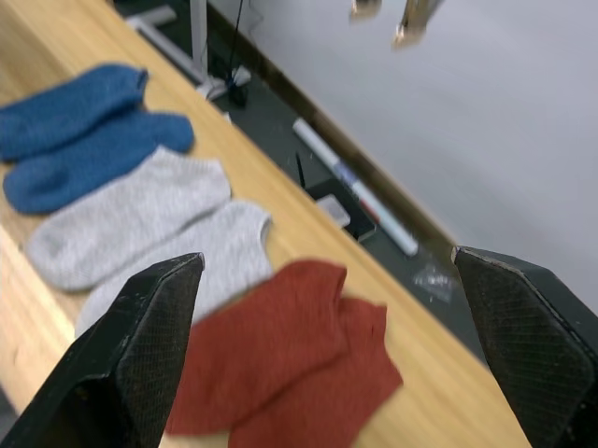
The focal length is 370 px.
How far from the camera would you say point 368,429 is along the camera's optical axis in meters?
0.294

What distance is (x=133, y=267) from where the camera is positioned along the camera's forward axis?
1.059 feet

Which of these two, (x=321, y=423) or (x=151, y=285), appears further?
(x=321, y=423)

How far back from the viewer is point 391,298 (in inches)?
14.08

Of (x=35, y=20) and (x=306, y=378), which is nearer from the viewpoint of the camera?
(x=306, y=378)

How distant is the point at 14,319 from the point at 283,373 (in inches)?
8.73

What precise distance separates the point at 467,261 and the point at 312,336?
0.228 metres

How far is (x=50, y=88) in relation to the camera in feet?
1.362

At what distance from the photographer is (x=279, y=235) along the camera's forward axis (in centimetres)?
37.8

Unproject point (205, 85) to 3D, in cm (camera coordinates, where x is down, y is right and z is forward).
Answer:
(-48.4, -33.7, 129.7)

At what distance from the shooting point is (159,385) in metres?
0.073

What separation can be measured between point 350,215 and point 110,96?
813mm

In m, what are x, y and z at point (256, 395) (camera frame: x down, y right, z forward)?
(0.135, -0.034, 0.282)

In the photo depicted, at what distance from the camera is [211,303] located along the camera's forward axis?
0.313 metres

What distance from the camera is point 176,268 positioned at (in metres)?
0.086

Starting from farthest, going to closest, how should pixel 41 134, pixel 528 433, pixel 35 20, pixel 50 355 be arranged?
pixel 35 20, pixel 41 134, pixel 50 355, pixel 528 433

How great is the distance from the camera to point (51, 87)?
0.416 metres

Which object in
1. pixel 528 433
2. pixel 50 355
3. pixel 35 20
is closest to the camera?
pixel 528 433

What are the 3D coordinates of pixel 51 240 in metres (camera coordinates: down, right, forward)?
(0.017, -0.224, 0.326)

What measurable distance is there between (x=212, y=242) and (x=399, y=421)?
229mm

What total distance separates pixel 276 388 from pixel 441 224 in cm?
100.0

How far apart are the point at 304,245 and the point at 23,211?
0.267 m

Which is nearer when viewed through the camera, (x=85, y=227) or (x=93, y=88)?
(x=85, y=227)
